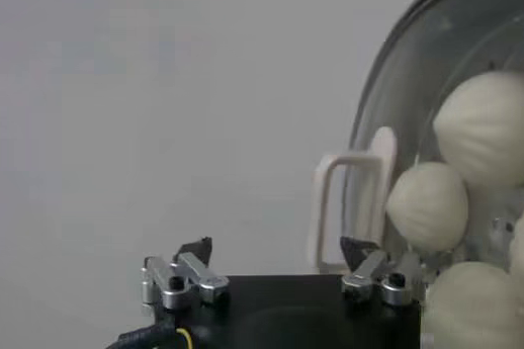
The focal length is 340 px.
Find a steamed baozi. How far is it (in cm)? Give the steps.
Location: (495, 138)
Edge pixels: (495, 72), (495, 186)
Span in pixels = 186 − 72 = 114 px
Actual span ≈ 7.2 cm
Distance = focal length × actual span / span in pixels = 340 × 7.2 / 114 = 21.5 cm
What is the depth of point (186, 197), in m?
0.51
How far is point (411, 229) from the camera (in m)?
0.29
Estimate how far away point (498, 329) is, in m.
0.20
